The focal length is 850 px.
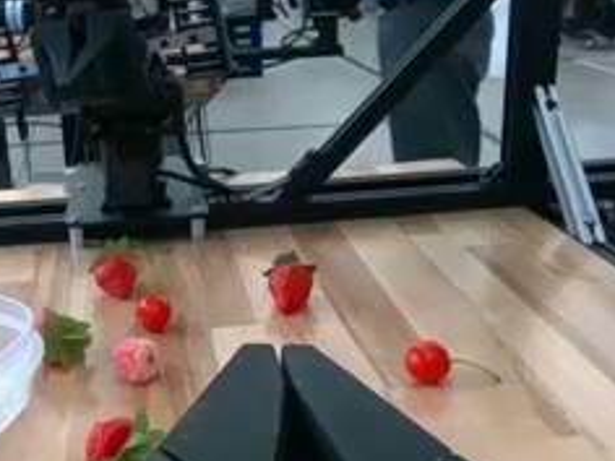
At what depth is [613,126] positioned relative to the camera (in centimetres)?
374.1

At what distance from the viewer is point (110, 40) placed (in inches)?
23.21

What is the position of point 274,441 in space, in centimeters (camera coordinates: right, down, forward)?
(-0.3, 1.9, 7.6)

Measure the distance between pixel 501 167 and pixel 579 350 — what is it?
1.059ft

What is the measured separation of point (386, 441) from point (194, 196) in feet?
2.393

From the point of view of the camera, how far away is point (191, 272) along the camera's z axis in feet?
2.257

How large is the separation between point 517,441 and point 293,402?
0.396m

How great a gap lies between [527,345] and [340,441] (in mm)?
509

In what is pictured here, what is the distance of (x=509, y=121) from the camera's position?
0.827m

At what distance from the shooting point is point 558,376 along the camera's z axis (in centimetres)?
52.6

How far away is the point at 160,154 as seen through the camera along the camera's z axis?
77.0 centimetres

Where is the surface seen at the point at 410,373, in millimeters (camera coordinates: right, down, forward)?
(61, 87, 518)

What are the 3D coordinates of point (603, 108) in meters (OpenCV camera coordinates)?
(1.345, -0.561, 4.052)

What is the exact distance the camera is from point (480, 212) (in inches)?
32.88

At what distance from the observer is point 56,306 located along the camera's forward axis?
625 millimetres

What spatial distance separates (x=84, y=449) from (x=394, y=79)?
47.0 cm

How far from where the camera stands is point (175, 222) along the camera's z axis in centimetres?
77.4

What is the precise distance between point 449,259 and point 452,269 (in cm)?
2.1
